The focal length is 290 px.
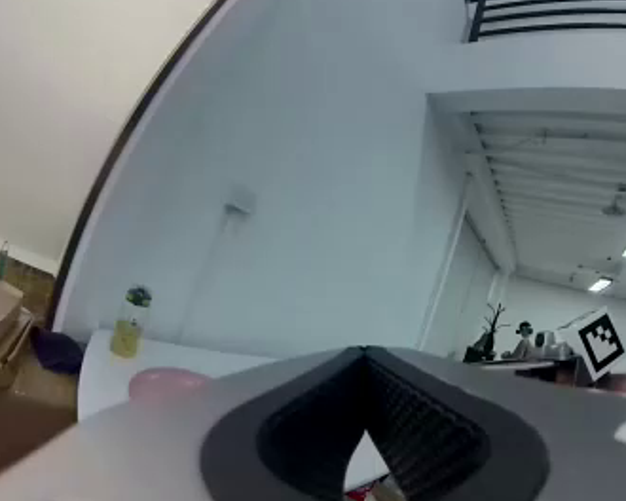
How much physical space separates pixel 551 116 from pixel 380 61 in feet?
4.432

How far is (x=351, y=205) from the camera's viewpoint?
1308 mm

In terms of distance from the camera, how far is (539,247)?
3.586 metres

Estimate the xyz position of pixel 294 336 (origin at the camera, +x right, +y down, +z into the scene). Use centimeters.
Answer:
(-8.2, 37.2, 124.1)

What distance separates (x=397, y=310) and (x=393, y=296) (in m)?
0.138

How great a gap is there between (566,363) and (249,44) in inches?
41.76

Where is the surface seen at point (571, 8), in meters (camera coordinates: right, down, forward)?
(1.826, -1.753, 1.097)

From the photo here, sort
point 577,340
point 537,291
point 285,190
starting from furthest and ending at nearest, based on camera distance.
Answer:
point 537,291
point 285,190
point 577,340

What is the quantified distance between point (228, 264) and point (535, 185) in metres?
2.879

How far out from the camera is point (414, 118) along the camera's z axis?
1513 millimetres

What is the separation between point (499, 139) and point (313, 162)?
1856mm

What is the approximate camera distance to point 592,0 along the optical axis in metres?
0.972

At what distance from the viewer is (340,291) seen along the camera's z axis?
139.4cm

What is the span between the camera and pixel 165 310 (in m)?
0.843

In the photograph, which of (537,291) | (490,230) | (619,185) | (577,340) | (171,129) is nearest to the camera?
(577,340)

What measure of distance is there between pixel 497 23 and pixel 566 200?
1.898m

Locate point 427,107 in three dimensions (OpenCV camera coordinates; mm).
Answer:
(716, -918, 1583)

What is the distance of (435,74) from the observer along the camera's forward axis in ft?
4.988

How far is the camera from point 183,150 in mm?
760

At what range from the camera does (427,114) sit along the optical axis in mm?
1605

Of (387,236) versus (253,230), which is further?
(387,236)

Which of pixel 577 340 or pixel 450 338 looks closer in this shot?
pixel 577 340

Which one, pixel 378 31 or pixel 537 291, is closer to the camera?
pixel 378 31
